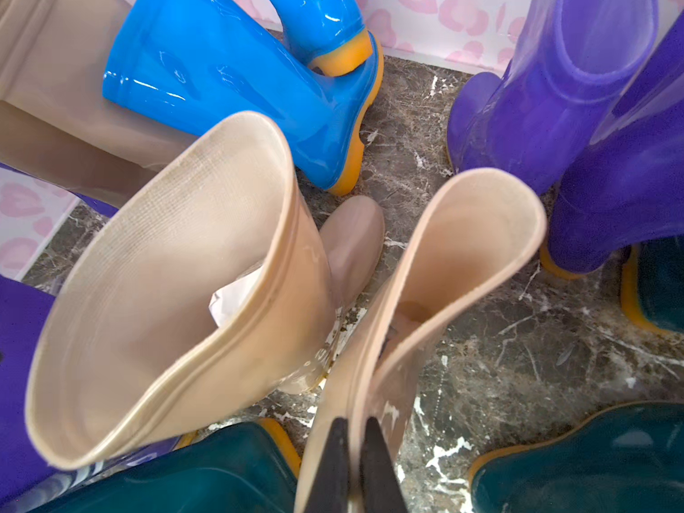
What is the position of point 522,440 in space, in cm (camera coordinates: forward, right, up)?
(30.8, 19.0, -18.1)

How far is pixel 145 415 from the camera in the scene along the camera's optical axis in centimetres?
11.5

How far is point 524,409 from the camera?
31.7cm

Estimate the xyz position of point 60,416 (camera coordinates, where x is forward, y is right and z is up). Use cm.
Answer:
(12.5, -11.4, -6.1)

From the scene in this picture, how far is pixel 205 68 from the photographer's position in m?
0.31

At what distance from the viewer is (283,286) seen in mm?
131

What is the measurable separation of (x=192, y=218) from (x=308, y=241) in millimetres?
71

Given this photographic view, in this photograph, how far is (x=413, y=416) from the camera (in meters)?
0.33

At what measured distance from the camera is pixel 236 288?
18.7 centimetres

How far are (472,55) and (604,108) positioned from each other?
0.43 meters

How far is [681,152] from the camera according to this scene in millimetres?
186

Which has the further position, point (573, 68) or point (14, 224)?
point (14, 224)

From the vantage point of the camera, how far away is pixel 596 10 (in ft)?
0.46

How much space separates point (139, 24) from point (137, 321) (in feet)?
0.89

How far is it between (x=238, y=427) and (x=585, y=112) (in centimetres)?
36.6

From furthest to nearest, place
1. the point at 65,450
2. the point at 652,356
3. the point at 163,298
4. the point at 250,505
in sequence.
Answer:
the point at 652,356 → the point at 250,505 → the point at 163,298 → the point at 65,450

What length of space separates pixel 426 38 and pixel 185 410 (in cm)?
59.5

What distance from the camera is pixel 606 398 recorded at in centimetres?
30.8

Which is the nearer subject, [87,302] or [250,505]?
[87,302]

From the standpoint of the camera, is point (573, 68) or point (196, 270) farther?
point (196, 270)

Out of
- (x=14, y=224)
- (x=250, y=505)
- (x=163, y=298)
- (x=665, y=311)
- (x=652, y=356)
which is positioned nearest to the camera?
(x=163, y=298)

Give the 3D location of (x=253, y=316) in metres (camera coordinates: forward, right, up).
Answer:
(0.121, -0.035, -0.022)

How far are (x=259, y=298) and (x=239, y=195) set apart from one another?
0.08 metres
